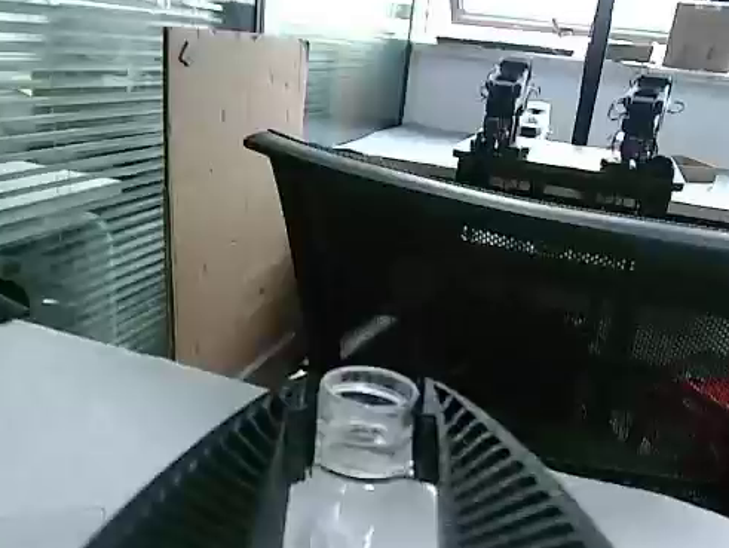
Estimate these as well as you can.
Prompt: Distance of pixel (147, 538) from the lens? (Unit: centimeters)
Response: It's roughly 8.8 centimeters from the lens.

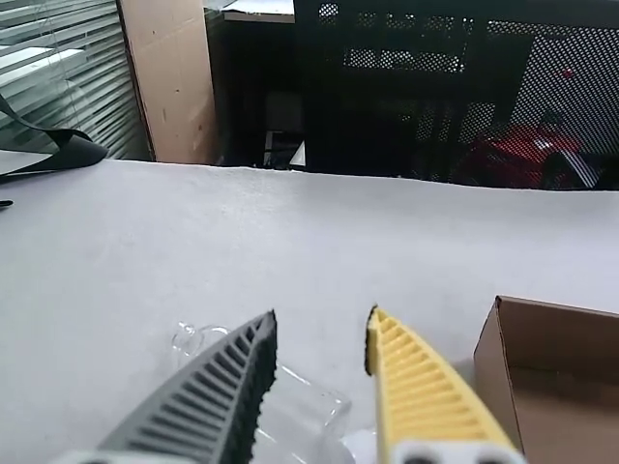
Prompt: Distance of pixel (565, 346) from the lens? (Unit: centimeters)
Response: It's roughly 25.6 centimeters from the lens.

